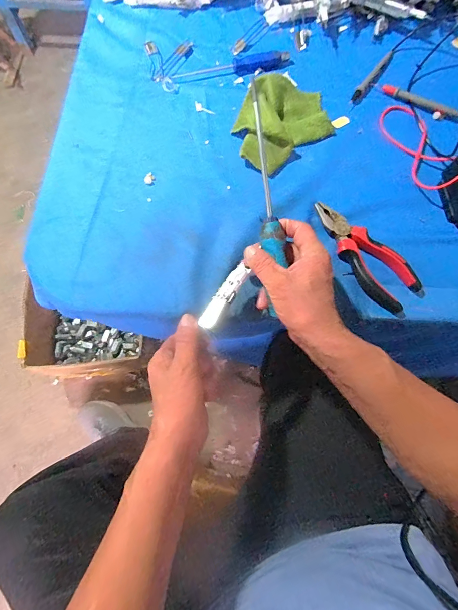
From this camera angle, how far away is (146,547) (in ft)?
0.888

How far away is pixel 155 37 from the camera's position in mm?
540

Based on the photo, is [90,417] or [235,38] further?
[90,417]

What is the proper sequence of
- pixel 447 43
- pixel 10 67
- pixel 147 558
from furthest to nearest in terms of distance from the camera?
pixel 10 67 > pixel 447 43 > pixel 147 558

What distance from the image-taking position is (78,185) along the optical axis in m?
0.453

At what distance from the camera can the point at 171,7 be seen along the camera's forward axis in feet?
1.829

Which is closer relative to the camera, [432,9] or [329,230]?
[329,230]

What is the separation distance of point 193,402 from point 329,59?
0.568 m

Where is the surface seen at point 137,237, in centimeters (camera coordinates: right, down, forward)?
(-11.8, -8.8, 43.4)

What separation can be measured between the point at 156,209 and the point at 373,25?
1.564 feet

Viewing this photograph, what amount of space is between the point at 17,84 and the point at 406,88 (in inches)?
60.49

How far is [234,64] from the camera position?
0.517m

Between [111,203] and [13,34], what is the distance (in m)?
1.503

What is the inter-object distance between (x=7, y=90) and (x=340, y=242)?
1614 millimetres

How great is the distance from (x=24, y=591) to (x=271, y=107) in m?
0.710

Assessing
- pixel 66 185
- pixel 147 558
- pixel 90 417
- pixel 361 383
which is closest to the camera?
pixel 147 558

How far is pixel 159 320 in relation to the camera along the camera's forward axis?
1.338 feet

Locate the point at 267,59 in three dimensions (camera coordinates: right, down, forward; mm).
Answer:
(60, -385, 517)

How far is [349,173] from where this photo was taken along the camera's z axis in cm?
45.9

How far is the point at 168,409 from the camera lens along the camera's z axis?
310mm

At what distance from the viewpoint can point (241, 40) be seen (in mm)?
533

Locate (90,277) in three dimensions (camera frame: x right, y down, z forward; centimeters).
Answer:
(-17.2, -3.4, 41.5)

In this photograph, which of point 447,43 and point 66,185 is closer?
point 66,185
